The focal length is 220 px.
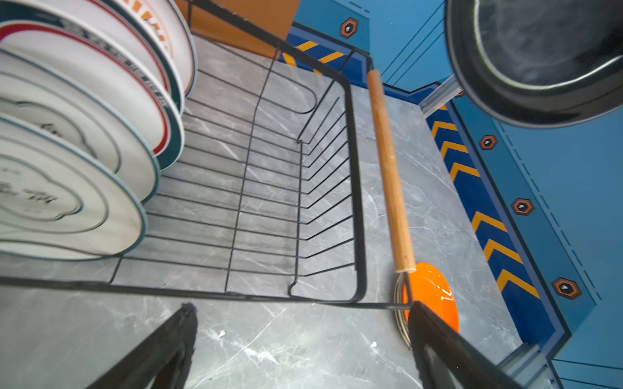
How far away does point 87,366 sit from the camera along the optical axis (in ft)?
0.718

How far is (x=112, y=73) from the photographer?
7.69 inches

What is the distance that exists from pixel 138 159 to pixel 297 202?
24.7 cm

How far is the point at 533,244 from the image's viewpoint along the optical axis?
1.901 feet

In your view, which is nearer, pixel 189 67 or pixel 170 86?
pixel 170 86

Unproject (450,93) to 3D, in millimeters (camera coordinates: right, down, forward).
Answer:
(505, -315, 749)

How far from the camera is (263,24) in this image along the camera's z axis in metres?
0.477

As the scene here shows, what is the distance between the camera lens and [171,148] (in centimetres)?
25.4

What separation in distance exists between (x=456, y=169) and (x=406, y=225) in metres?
0.688

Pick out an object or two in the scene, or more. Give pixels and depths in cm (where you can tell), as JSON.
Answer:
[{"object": "orange plate", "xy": [432, 292], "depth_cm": 42.9}, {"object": "black wire dish rack", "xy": [357, 202]}, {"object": "black plate", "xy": [539, 61], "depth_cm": 13.8}]

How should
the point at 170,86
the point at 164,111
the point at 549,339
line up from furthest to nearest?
the point at 549,339, the point at 170,86, the point at 164,111

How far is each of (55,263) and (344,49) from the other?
0.651 meters

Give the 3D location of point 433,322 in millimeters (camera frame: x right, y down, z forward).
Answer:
(48, 45, 80)

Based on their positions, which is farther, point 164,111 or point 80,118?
point 164,111

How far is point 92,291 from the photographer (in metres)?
0.239

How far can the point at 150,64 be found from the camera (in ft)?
0.751

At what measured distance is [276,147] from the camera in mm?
426

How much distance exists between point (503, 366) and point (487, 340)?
5.6cm
